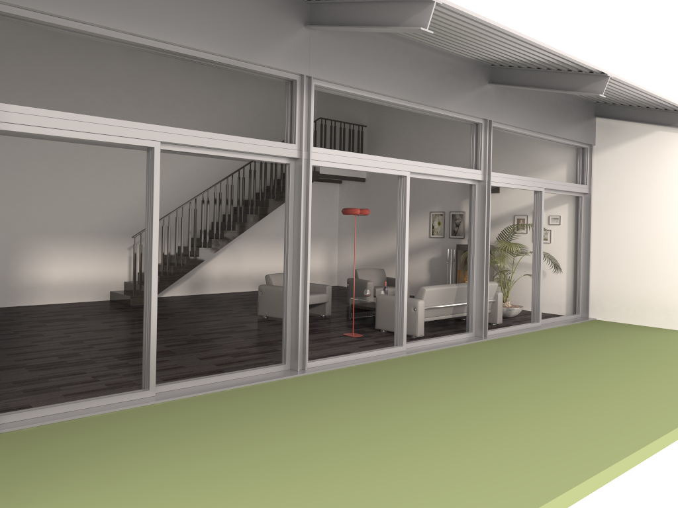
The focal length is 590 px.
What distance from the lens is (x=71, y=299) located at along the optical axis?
1102cm

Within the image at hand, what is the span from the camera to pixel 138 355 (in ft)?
22.0

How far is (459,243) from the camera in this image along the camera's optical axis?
1253cm

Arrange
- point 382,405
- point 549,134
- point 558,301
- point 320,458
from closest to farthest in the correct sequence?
point 320,458 < point 382,405 < point 549,134 < point 558,301

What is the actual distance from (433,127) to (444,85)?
5.64 meters

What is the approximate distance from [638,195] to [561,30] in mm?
3413

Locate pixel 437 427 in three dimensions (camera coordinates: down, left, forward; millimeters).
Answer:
(1497, -749, 4470)

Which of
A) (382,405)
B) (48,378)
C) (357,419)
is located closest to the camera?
(357,419)

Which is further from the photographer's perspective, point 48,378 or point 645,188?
point 645,188

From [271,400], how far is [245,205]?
344 inches

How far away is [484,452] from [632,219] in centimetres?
730

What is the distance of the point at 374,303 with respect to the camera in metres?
9.94

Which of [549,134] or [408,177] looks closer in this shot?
[408,177]

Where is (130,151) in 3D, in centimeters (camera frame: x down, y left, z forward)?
(-159, 417, 1172)

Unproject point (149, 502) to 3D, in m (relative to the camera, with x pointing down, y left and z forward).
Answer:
(1.46, 1.02, 3.17)

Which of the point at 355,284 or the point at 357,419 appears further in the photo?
the point at 355,284

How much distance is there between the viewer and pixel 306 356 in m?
6.10

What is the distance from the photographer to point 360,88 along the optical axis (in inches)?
259

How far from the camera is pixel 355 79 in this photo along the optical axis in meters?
6.49

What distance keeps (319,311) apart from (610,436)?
6.08 m

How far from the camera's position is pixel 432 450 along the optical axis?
4007 mm

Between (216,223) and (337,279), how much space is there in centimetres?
399

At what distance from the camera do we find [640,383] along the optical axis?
5.94 metres
